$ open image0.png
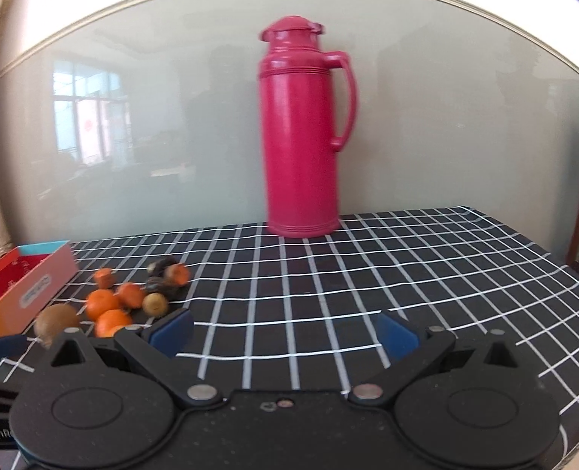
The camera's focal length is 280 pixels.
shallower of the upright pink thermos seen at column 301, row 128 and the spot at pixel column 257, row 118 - The upright pink thermos seen at column 301, row 128
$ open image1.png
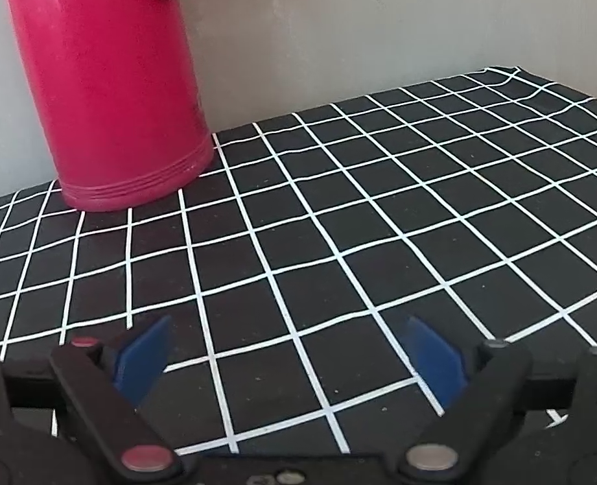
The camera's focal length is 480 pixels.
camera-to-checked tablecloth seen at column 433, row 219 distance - 10.8 inches
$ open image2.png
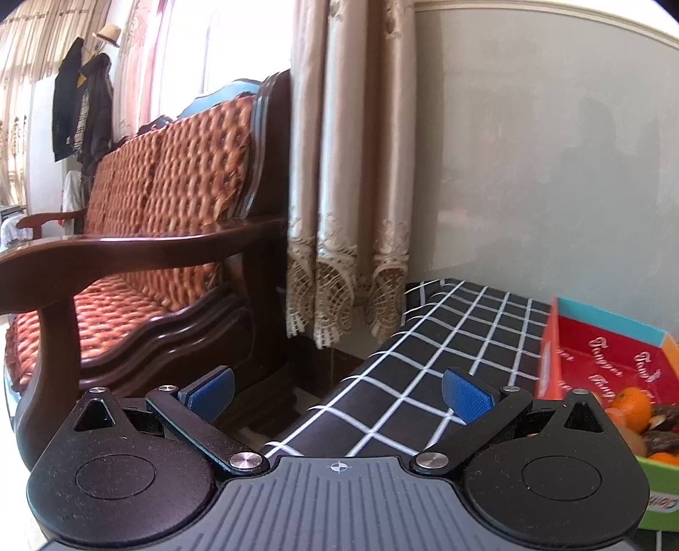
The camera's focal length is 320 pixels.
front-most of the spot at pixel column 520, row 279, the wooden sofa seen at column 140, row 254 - The wooden sofa seen at column 140, row 254
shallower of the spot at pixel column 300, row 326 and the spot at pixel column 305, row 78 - The spot at pixel column 305, row 78
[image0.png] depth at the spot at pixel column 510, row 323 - 8.7 inches
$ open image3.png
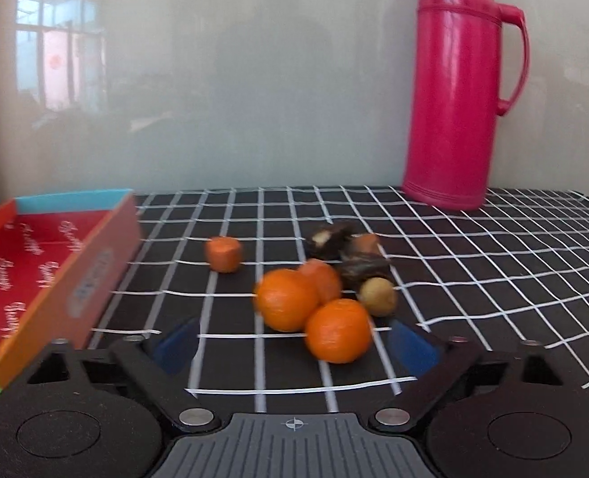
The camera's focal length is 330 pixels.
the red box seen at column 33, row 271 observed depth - 10.1 inches
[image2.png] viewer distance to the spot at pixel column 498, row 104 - 16.6 inches
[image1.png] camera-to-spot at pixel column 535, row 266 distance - 8.9 inches
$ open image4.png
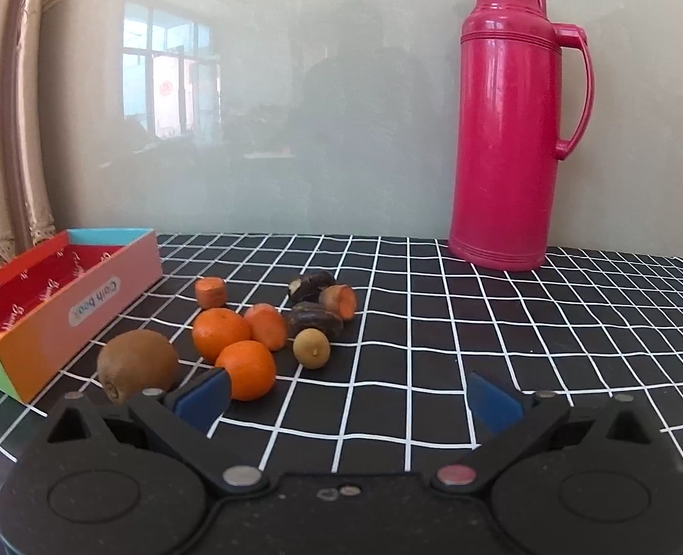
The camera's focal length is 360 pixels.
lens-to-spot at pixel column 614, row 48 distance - 13.9 inches
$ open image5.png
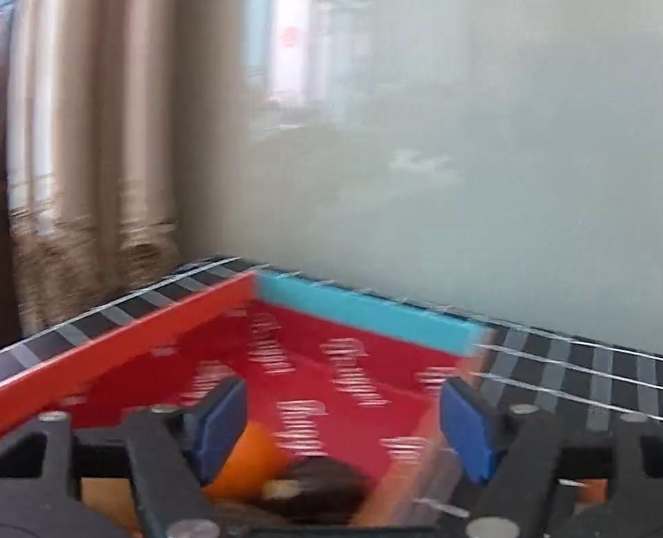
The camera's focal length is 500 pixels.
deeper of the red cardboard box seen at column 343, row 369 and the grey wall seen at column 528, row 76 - The grey wall
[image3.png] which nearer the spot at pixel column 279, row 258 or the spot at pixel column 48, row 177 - The spot at pixel column 279, row 258
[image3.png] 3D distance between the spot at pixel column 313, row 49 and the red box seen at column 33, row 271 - 17.9 inches
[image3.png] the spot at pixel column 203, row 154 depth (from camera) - 19.1 inches
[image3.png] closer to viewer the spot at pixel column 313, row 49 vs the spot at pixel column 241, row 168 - The spot at pixel column 313, row 49
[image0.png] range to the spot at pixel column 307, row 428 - 1.8 inches
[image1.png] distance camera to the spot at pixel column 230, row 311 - 9.3 inches
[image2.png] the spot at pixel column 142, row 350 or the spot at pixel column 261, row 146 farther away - The spot at pixel column 261, row 146
